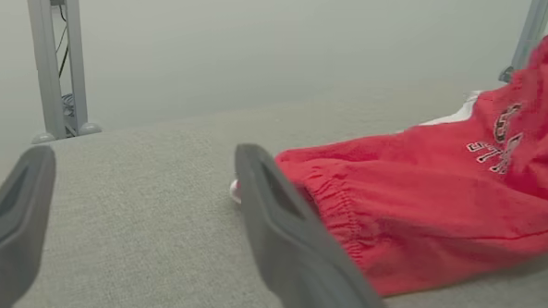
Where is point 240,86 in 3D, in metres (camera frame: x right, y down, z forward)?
(-0.059, -0.124, 0.839)

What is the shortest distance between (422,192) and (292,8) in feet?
1.955

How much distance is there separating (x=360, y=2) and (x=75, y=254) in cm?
75.4

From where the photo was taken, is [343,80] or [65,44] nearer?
[65,44]

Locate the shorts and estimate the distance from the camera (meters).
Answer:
[439, 200], 0.288 meters

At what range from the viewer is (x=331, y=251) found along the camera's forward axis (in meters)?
0.081

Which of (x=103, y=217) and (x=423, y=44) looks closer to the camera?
(x=103, y=217)

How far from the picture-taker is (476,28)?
1061 mm

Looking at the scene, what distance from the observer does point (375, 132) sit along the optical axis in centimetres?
48.2

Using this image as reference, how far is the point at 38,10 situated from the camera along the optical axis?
1.927 feet

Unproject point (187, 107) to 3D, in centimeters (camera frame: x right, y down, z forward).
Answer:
(-15.2, -8.3, 80.3)

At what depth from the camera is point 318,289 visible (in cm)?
7.5

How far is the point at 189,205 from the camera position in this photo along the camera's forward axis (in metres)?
0.332

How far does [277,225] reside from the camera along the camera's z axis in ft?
0.278

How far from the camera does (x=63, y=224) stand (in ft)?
0.968

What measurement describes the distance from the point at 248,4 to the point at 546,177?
55.8 centimetres

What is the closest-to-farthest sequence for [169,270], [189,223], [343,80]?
[169,270]
[189,223]
[343,80]

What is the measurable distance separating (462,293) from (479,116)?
0.498 feet
